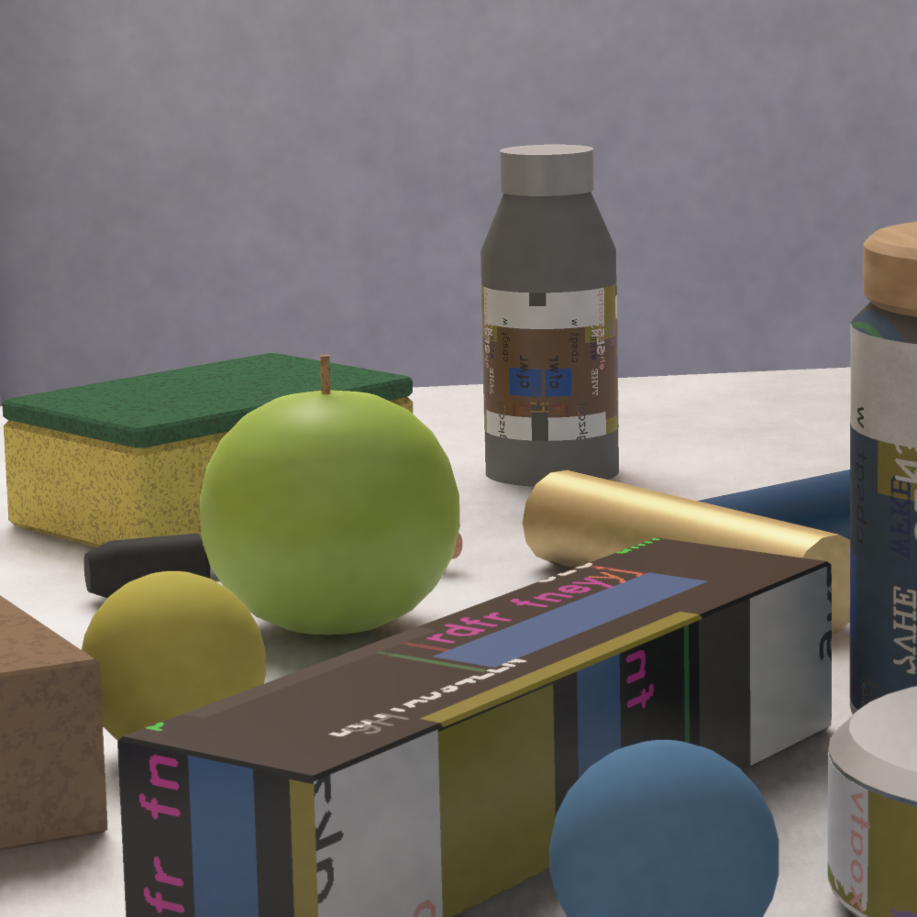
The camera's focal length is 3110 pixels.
> quick q: the box at (469, 736) under 30 centimetres from the cam? (yes/no)
No
> quick q: the ball at (171, 649) under 110 centimetres from the cam? (yes/no)
Yes
> quick q: the surface at (239, 11) under 160 centimetres from the cam? (yes/no)
No
> quick q: the surface at (511, 748) under 140 centimetres from the cam? (yes/no)
Yes
> quick q: the bottle at (549, 321) under 200 centimetres from the cam? (yes/no)
Yes
